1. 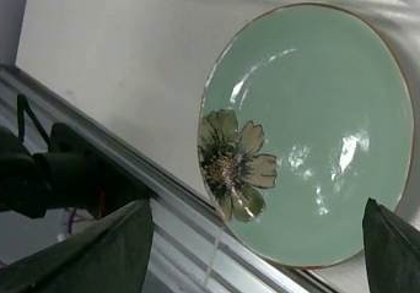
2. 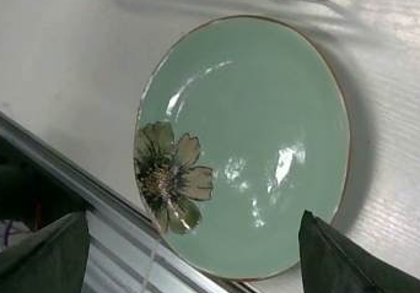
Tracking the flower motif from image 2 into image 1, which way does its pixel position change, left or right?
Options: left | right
right
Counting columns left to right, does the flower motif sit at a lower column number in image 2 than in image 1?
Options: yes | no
yes
